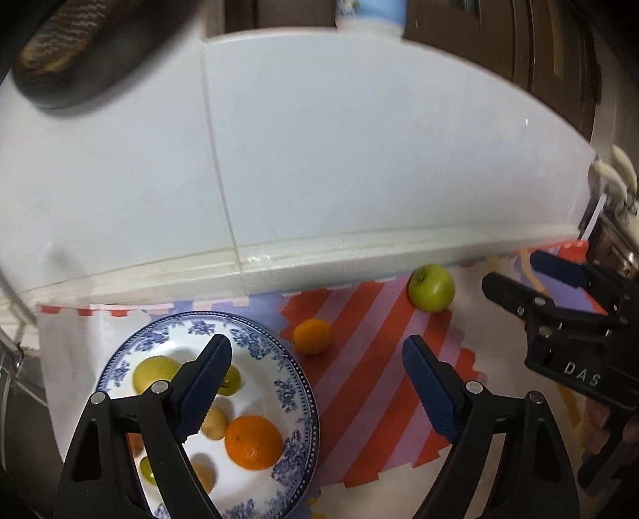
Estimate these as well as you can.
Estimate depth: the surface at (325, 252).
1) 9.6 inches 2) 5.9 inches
1

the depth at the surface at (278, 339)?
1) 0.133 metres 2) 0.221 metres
2

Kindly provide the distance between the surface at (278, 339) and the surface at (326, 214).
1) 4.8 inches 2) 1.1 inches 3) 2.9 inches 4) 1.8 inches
1

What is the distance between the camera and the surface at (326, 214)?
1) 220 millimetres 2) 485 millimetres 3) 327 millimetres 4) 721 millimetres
1

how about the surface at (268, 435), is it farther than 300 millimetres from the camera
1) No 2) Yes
1

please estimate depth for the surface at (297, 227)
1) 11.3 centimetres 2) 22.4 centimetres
2

